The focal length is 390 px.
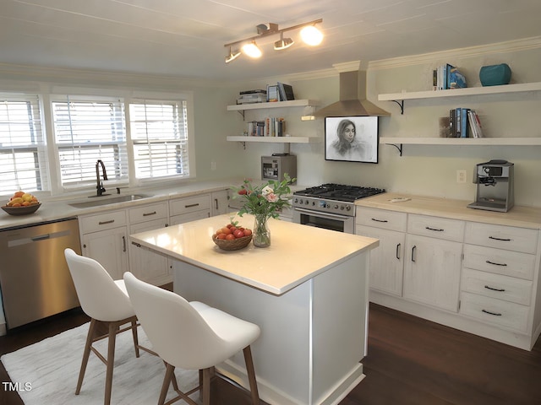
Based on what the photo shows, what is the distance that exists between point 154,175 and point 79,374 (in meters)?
2.63

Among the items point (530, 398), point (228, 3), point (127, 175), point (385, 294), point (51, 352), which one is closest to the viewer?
point (228, 3)

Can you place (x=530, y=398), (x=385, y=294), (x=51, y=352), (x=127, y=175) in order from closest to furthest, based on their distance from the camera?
(x=530, y=398), (x=51, y=352), (x=385, y=294), (x=127, y=175)

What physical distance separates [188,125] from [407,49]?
2.75 meters

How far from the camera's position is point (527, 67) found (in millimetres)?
3070

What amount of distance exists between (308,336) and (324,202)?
6.14ft

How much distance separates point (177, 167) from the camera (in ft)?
16.2

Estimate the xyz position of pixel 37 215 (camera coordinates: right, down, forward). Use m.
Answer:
(-1.95, 0.11, 3.26)

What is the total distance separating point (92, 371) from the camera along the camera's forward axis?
2.67 meters

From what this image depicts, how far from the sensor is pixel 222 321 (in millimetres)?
2023

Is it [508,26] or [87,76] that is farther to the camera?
[87,76]

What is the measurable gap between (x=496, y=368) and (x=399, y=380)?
711 millimetres

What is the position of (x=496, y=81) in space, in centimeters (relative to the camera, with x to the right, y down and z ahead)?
(178, -95, 306)

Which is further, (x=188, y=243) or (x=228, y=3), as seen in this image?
(x=188, y=243)

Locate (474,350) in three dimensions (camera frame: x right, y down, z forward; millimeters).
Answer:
(1507, 1095, 2879)

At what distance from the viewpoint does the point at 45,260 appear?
3.25 m

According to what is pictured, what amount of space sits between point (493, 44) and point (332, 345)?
268 centimetres

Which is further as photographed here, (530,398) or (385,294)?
(385,294)

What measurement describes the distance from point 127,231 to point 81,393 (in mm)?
1674

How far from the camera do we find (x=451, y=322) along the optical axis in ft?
10.6

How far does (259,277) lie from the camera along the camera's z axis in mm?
1866

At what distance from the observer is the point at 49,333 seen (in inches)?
126

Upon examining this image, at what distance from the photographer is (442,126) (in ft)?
11.3
